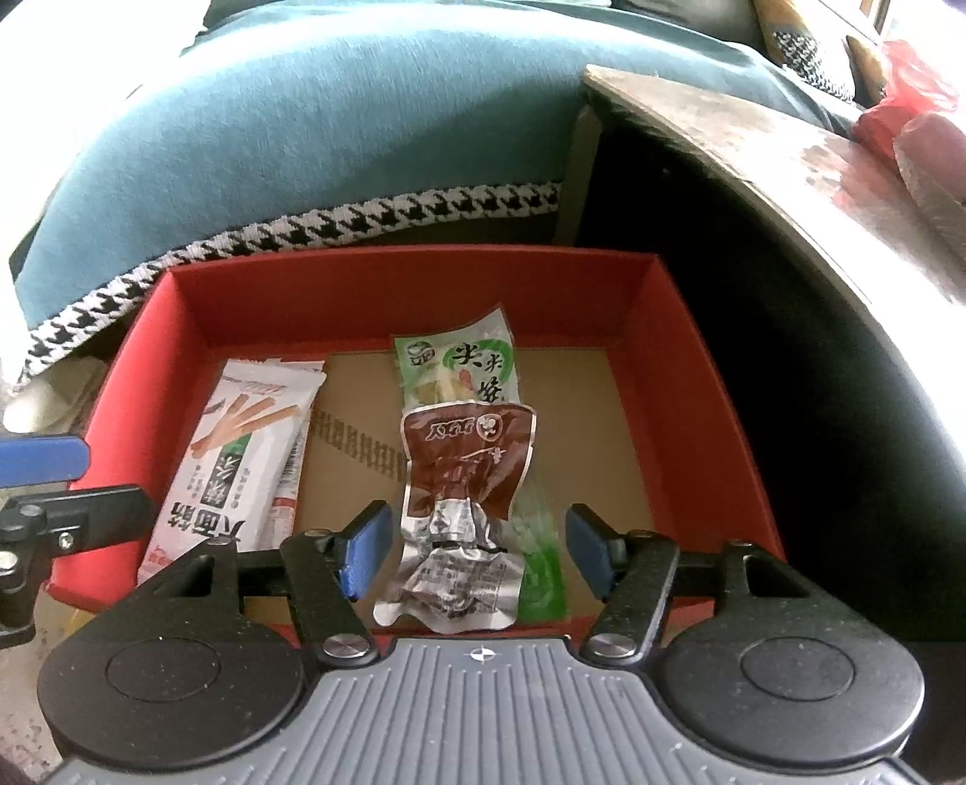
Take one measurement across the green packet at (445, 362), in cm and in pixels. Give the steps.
Actual span ≈ 6.5 cm
Endpoints: (398, 369), (514, 354)
Span in the image = √((514 - 398)² + (369 - 354)²) = 117 px
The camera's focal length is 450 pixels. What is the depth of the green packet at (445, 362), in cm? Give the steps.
Depth = focal length · actual span / span in the image = 450 · 6.5 / 117 = 25.0 cm
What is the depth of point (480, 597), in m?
0.160
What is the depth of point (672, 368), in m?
0.216
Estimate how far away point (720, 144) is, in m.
0.170
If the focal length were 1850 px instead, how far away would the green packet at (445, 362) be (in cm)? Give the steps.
Depth = focal length · actual span / span in the image = 1850 · 6.5 / 117 = 102.8 cm
